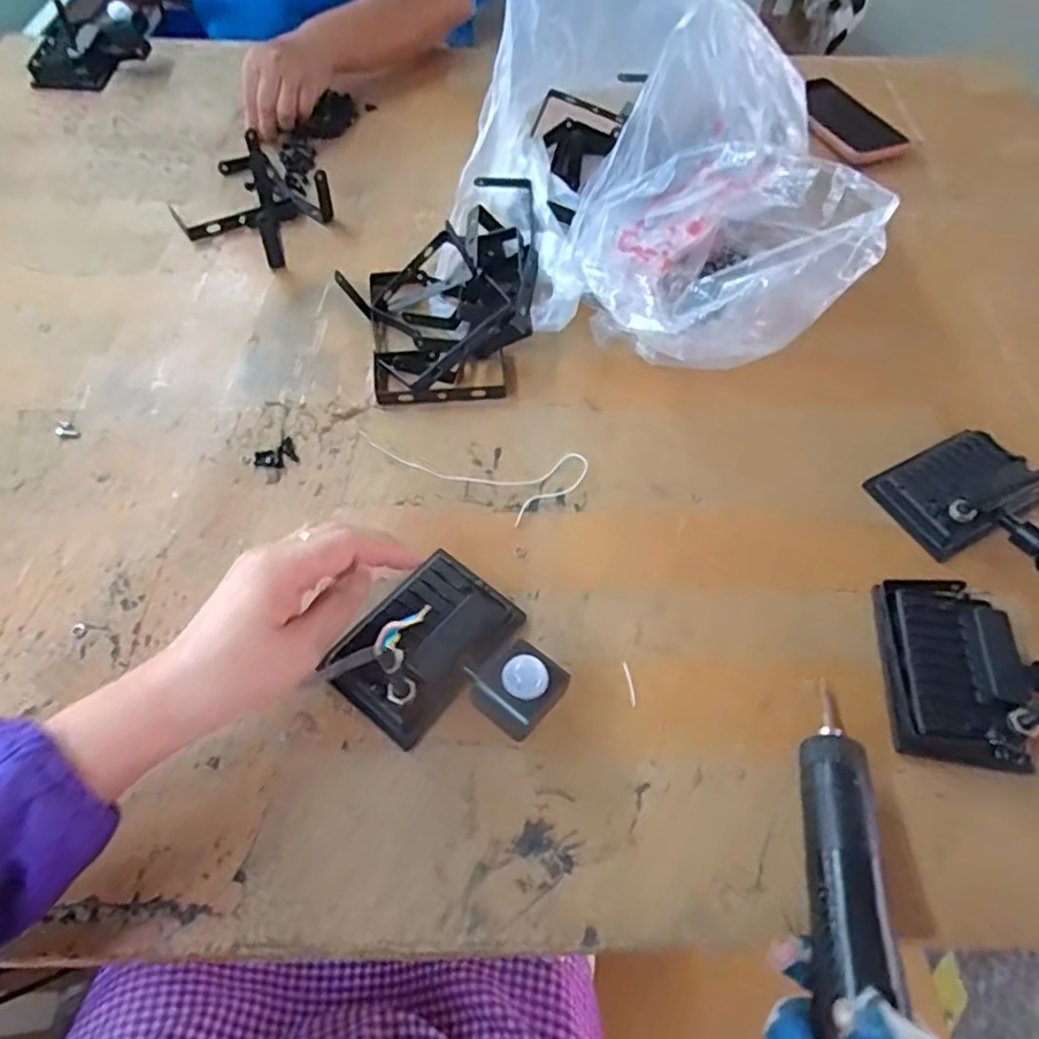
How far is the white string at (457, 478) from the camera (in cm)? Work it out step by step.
Edges: (366, 443), (590, 465)
Real size ≈ 15.9 cm
Size in the image = √((590 − 366)² + (465 − 443)²) = 225 px
Focal length ≈ 680 px
Depth = focal length × real size / size in the image = 680 × 15.9 / 225 = 48.1 cm
